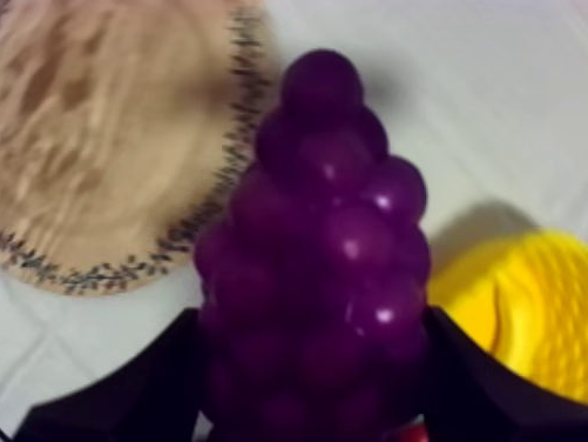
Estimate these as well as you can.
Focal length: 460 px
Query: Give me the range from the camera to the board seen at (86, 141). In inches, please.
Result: About 12.8 inches.
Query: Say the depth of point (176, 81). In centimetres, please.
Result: The depth is 32.4 centimetres.
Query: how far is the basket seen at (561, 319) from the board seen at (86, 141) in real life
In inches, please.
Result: Roughly 16.3 inches in a straight line.
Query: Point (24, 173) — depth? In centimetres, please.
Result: About 32.3 centimetres.
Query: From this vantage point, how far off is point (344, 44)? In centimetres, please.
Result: The depth is 33.2 centimetres.
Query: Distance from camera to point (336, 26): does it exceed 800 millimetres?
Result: No
